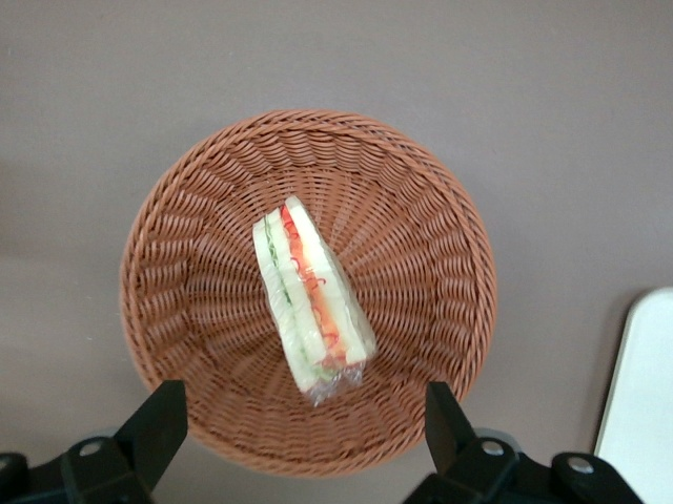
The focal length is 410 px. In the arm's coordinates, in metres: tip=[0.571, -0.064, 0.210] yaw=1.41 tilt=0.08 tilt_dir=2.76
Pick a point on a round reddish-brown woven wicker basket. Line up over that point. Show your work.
Round reddish-brown woven wicker basket: pixel (421, 210)
Spot straight below the gripper: (316, 328)
Offset right in the picture ≈ 0.085 m
Offset up in the picture ≈ 0.075 m
Picture right, in the arm's axes = (cos(yaw), sin(yaw)) = (cos(1.41), sin(1.41)) = (0.160, 0.987)
Picture up, in the arm's axes = (-sin(yaw), cos(yaw)) = (-0.987, 0.160)
Move = offset right × picture right + offset up × picture up = 0.085 × (0.160, 0.987) + 0.075 × (-0.987, 0.160) = (-0.060, 0.096) m
Target = tip + move = (0.571, -0.064) + (-0.060, 0.096) = (0.511, 0.032) m
Length of the move = √((-0.060)² + 0.096²) = 0.113 m
Lined up to begin with (within 0.02 m)? 0.113 ≥ 0.02, so no
